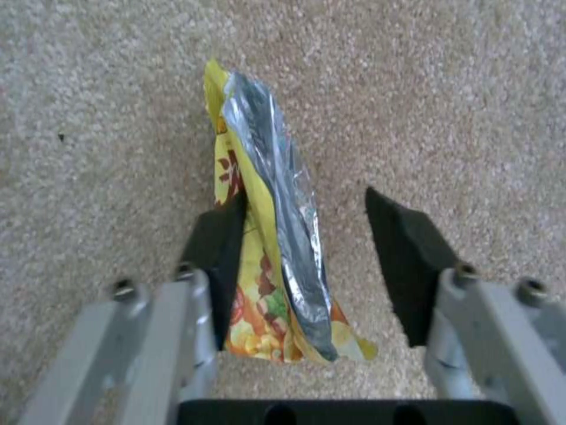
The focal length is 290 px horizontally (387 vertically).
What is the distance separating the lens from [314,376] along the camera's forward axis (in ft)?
0.554

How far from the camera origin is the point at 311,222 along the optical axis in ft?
0.403

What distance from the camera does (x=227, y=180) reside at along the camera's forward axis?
128 millimetres

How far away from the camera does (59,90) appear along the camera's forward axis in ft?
0.466

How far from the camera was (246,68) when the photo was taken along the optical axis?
0.144 m

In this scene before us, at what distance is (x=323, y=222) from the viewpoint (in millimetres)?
159

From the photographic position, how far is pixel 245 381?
0.164 meters

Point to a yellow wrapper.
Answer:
[265,195]

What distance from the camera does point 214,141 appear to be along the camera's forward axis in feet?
0.479

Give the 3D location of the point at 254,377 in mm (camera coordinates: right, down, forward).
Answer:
(-17, 72, 165)

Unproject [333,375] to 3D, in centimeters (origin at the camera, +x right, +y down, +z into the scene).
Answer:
(3.1, 7.3, 17.0)
